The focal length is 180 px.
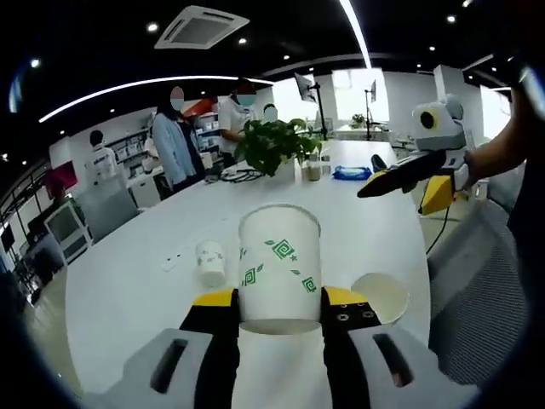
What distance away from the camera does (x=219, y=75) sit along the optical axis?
11.899ft

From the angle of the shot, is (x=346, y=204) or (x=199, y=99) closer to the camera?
(x=346, y=204)

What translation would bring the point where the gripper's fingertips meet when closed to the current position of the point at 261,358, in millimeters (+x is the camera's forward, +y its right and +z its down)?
(67, -21, 176)

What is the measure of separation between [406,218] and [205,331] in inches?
21.59

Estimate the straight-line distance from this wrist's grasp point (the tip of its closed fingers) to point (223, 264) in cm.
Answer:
25.7

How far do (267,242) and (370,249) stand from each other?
1.113 ft

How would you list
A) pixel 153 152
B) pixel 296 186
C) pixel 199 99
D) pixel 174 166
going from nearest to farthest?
pixel 296 186 < pixel 174 166 < pixel 153 152 < pixel 199 99

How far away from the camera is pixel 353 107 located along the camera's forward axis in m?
4.573

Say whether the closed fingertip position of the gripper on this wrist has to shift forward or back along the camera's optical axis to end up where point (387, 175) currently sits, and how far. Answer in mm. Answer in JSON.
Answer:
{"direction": "forward", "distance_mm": 90}

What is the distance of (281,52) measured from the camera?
344.3 centimetres

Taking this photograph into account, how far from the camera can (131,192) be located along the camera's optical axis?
1.942 metres

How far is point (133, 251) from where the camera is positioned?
1.553 ft

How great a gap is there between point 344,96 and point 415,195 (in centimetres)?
413.6

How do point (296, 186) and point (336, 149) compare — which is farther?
point (336, 149)

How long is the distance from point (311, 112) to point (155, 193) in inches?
191.66

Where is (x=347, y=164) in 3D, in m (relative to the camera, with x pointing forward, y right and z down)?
(0.978, 0.409, -0.233)

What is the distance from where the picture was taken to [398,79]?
3.457 m

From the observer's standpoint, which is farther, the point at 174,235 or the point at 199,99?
the point at 199,99

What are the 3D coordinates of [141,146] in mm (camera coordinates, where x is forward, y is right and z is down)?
(3749, -3729, -1599)

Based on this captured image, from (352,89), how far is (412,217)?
5.631 m

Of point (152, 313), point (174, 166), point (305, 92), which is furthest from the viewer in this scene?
point (305, 92)

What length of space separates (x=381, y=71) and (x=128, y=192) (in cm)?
634.7

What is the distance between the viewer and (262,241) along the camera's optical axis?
11.6cm

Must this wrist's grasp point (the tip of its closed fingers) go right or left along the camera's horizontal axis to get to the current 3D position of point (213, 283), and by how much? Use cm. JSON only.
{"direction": "left", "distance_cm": 12.9}

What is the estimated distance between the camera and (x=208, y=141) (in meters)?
5.189

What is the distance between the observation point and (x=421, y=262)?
0.281 meters

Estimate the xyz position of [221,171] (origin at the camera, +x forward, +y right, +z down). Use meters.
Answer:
(1.102, -0.351, -0.207)
